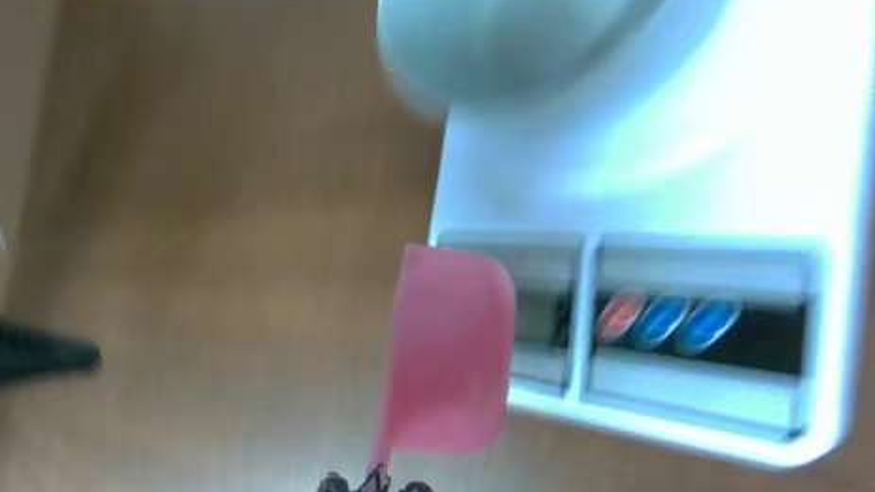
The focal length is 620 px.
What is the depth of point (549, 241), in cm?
23.2
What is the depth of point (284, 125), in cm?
41.0
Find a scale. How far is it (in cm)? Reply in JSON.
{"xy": [660, 190], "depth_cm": 20.4}
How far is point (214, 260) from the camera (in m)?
0.445
